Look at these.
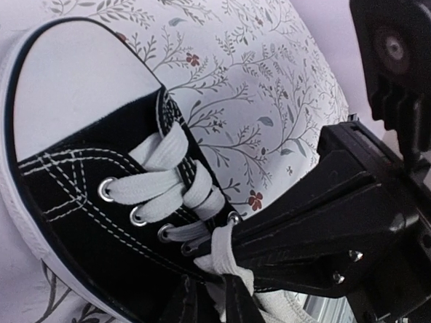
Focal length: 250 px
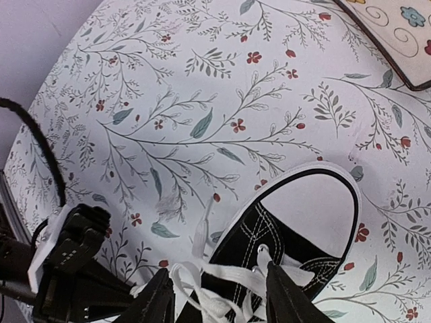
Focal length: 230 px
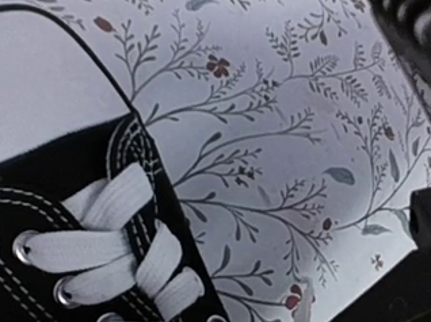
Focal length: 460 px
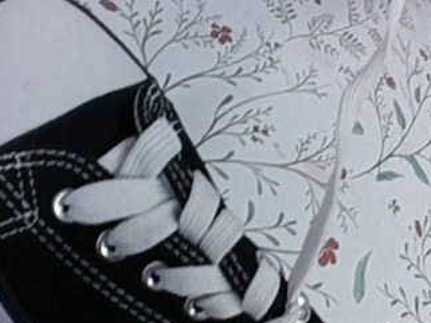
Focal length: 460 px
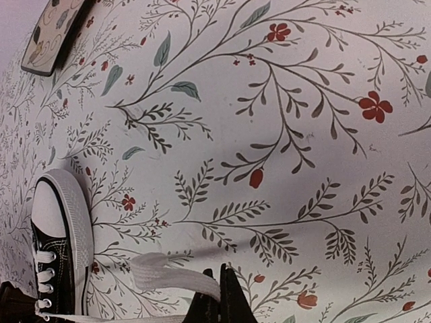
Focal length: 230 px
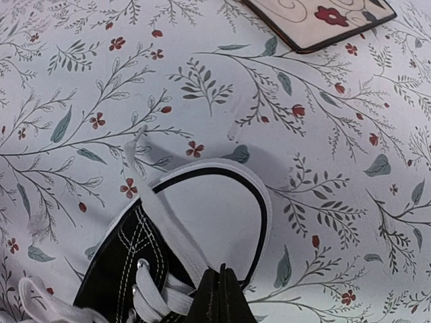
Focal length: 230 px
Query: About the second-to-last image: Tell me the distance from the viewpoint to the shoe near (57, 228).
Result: 16.8 cm.
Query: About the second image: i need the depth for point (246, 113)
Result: 21.3 cm.
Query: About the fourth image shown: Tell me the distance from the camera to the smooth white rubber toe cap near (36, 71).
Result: 12.7 cm.
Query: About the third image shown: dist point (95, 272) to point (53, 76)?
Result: 5.7 cm.
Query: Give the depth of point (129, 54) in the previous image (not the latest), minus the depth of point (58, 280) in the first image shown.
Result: 9.7 cm.
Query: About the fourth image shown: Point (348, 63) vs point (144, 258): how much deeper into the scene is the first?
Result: 16.0 cm.
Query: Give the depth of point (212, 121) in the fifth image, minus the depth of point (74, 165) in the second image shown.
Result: -12.8 cm.
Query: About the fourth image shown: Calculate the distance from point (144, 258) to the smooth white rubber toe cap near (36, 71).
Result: 6.3 cm.
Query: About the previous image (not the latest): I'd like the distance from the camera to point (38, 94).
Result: 27.4 cm.
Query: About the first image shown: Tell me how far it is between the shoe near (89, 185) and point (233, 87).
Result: 16.5 cm.
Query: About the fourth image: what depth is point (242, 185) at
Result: 20.6 cm.
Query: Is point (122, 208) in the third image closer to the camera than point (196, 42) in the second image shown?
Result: Yes.
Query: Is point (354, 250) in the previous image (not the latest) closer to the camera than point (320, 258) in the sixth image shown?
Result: Yes.
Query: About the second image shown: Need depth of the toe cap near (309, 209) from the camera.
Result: 14.1 cm.
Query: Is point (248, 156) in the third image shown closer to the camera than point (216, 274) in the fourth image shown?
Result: No.
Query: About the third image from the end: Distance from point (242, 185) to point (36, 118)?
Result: 10.7 cm.
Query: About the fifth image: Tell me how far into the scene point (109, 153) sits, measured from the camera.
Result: 18.2 cm.
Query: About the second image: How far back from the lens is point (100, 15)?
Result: 35.4 cm.
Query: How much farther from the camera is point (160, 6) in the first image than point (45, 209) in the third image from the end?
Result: 5.6 cm.
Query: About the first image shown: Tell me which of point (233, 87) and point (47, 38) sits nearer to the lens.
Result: Point (47, 38).
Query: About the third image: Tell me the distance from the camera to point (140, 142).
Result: 14.4 cm.
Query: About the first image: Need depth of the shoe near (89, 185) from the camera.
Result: 7.9 cm.
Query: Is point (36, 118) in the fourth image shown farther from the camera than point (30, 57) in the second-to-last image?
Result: No.
